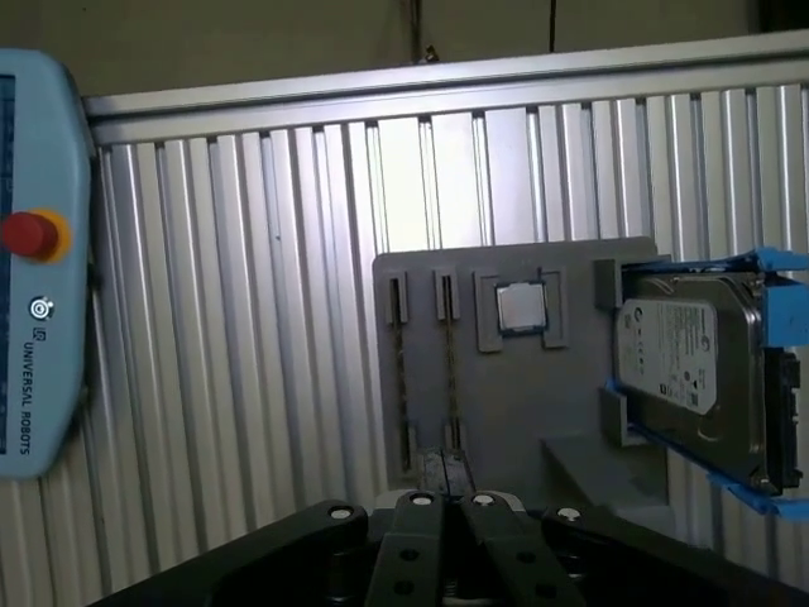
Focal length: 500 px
**Question:** Would the square silver processor chip go between two walls 2 cm apart?
**Answer:** Nope

**Question:** What's farther from the viewpoint: the teach pendant or the silver hard drive?
**Answer:** The teach pendant

